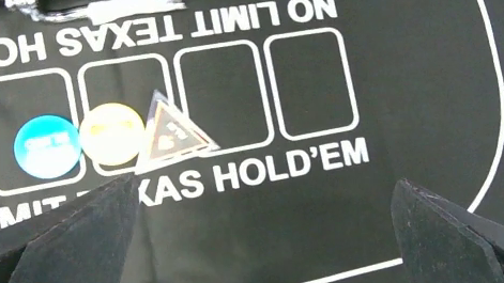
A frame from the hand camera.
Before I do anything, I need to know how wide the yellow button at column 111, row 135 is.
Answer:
Roughly 0.050m.
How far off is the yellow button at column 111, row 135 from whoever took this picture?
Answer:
Around 0.344m.
